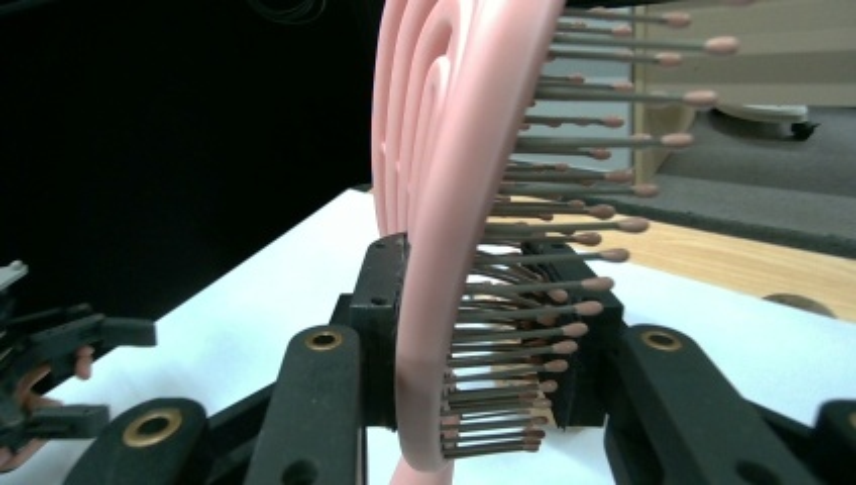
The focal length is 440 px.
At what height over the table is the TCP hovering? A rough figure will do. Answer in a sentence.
The tool tip's height over the table is 218 mm.
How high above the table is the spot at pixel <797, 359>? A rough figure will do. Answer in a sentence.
Relative to the table, the height of the spot at pixel <797, 359> is 0 mm.
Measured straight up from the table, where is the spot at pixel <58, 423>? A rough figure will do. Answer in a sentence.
Relative to the table, the height of the spot at pixel <58, 423> is 102 mm.
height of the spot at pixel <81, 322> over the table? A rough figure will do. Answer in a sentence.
The spot at pixel <81, 322> is 106 mm above the table.
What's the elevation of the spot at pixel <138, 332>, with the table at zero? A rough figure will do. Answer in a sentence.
Relative to the table, the height of the spot at pixel <138, 332> is 80 mm.
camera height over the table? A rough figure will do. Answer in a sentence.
The lens's height over the table is 288 mm.
